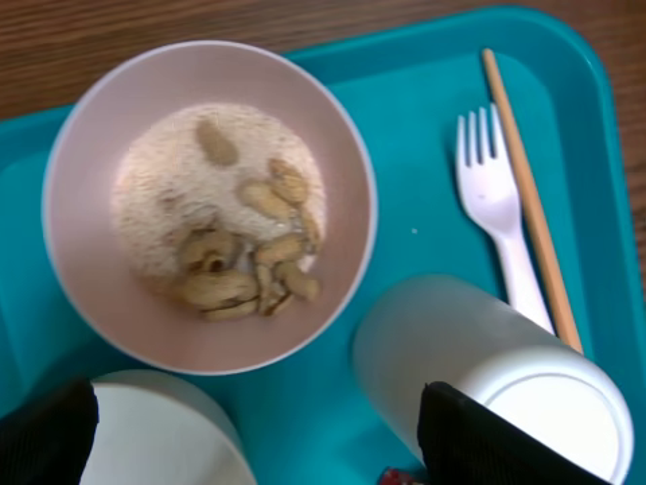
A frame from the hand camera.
[request] Give your best guess for how wide the bowl at (185,74) is. [inches]
[reply] about 4.6 in
[request] Find the real distance, not the image one, between the wooden stick at (532,206) and the white cup at (444,334). [inches]
[reply] about 3.4 in
